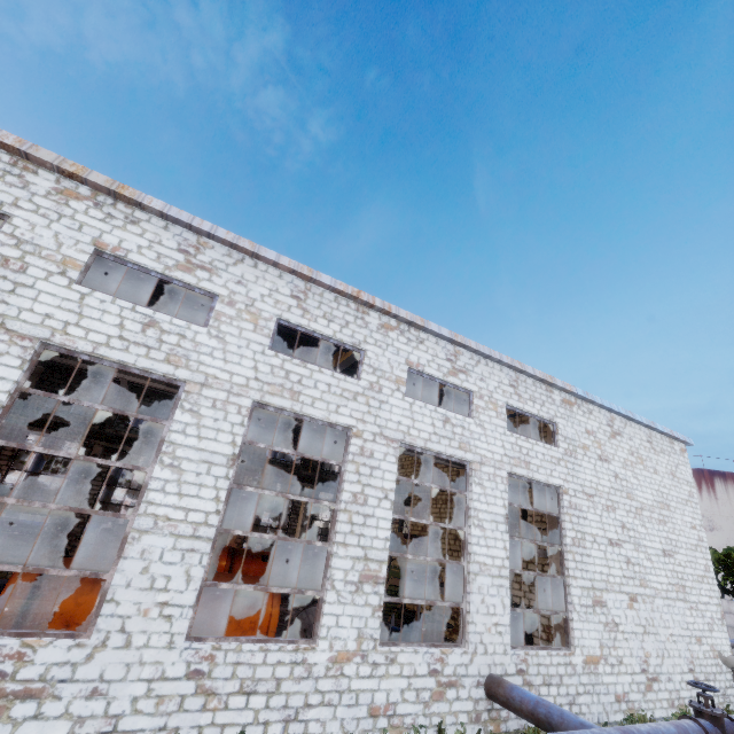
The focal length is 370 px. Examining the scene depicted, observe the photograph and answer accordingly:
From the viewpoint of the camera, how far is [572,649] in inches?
469

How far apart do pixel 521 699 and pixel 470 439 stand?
21.9 feet

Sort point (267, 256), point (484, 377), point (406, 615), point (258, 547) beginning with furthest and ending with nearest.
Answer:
point (258, 547)
point (406, 615)
point (484, 377)
point (267, 256)

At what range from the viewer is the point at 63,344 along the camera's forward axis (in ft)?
25.7

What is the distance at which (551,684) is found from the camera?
36.1ft

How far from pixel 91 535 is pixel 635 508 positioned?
94.3 feet

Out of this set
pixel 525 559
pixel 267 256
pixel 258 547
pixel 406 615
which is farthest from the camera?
pixel 258 547

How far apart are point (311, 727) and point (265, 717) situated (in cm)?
108

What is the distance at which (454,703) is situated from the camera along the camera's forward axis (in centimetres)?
945

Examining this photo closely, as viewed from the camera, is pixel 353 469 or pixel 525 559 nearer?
pixel 353 469

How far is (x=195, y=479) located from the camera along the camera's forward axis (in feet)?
27.0

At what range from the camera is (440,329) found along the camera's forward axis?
13102mm

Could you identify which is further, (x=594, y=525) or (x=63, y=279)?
(x=594, y=525)

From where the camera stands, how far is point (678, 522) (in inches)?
669

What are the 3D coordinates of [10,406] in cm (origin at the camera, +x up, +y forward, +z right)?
(-78, 726, -704)

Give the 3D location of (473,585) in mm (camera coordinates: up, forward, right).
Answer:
(-6418, 10781, 3116)

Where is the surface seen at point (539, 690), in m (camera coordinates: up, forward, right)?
(-9.49, 10.75, 5.06)

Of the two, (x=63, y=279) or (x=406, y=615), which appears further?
(x=406, y=615)

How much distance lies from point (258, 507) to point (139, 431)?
375 inches

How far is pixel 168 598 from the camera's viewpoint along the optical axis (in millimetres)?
7363

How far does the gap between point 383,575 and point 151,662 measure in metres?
5.23

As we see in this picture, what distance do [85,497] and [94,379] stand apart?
279 inches

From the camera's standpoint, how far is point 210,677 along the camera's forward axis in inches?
287
